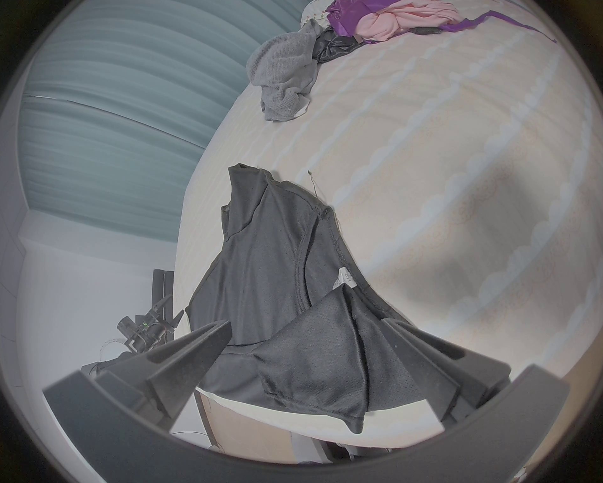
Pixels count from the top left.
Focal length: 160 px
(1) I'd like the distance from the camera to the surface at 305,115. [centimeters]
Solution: I'd estimate 24.7 cm.
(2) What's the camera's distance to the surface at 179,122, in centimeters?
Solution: 97.5 cm, roughly.
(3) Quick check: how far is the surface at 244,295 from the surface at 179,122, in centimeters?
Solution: 158.8 cm or so.
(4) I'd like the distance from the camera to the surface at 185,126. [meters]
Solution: Looks like 1.025 m.
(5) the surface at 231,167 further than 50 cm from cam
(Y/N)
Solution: N.
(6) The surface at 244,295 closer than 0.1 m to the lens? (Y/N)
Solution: N.
